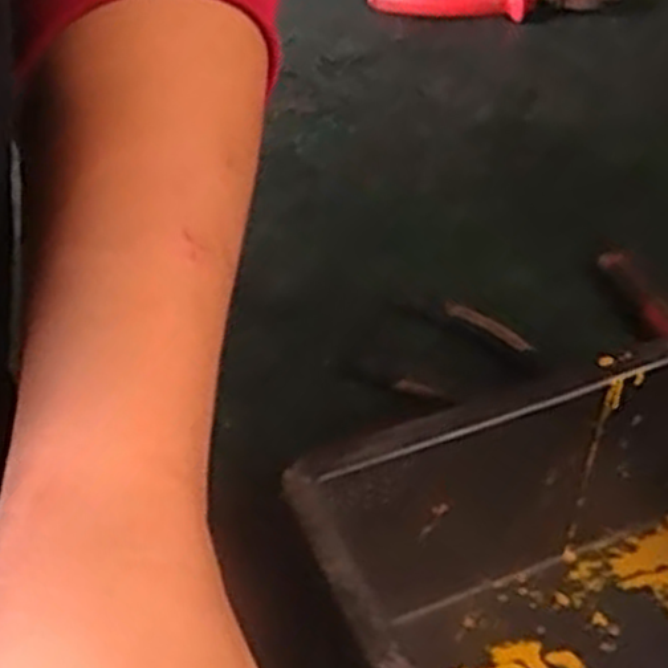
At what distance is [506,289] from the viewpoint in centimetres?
63.7

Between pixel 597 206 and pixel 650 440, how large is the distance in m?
0.259

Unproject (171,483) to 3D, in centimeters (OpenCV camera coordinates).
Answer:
(-2.8, 2.6, 18.2)

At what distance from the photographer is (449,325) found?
0.605m

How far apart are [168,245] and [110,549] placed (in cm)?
6.7

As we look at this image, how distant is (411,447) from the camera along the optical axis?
1.305ft

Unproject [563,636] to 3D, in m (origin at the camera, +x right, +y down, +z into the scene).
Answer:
(0.098, 0.130, 0.470)

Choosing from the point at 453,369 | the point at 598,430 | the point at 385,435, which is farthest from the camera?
the point at 453,369

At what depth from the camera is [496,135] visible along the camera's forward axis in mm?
747

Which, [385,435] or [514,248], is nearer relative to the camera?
[385,435]

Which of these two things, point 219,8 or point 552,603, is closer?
point 219,8

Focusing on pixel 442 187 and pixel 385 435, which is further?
pixel 442 187

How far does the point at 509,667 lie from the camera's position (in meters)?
0.459

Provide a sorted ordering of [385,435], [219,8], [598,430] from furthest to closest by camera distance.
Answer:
[598,430], [385,435], [219,8]

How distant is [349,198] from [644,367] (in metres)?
0.333

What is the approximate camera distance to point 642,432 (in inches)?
18.02

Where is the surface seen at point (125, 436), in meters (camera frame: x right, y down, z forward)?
(-0.036, 0.018, 0.180)

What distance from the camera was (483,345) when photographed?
0.596 meters

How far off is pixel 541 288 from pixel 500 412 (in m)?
0.240

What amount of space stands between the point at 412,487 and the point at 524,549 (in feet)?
0.299

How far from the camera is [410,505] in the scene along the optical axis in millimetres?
423

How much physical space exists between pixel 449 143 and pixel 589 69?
131 millimetres

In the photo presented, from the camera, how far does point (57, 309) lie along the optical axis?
19.6cm
